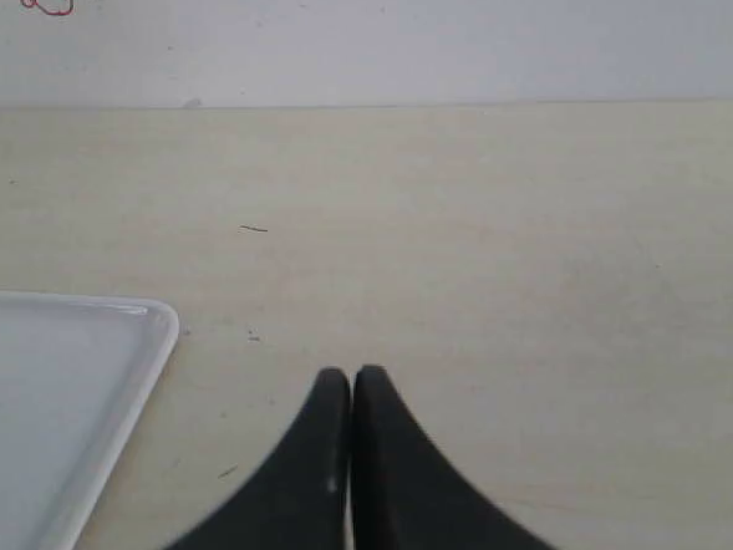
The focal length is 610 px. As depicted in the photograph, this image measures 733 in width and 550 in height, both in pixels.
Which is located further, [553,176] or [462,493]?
[553,176]

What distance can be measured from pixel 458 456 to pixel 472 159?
12.82 inches

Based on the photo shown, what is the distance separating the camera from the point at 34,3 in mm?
608

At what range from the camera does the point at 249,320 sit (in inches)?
15.71

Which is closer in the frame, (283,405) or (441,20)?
(283,405)

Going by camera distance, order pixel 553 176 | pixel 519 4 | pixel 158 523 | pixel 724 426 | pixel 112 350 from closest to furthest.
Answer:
pixel 158 523, pixel 724 426, pixel 112 350, pixel 553 176, pixel 519 4

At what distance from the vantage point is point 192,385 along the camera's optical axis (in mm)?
357

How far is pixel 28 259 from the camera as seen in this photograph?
459 mm

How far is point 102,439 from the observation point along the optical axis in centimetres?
32.6

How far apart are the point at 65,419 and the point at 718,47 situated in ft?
2.200

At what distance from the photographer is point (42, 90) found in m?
0.675

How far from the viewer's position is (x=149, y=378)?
355mm

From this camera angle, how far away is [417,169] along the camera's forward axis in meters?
0.556

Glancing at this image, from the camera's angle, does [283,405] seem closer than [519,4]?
Yes

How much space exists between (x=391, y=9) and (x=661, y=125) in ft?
0.961

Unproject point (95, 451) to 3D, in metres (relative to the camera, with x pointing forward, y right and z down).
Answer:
(0.320, -0.140, 0.090)

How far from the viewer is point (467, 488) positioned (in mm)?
78

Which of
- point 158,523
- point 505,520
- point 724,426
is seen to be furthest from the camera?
point 724,426

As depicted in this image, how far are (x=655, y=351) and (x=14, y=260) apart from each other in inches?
17.59

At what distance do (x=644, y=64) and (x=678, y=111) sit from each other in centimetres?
6.1

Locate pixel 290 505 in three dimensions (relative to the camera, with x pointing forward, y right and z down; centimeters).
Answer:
(7.3, -0.9, 2.7)

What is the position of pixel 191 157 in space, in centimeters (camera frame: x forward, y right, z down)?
(58.6, -16.9, -11.4)

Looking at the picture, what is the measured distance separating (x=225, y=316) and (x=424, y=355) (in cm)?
13.3
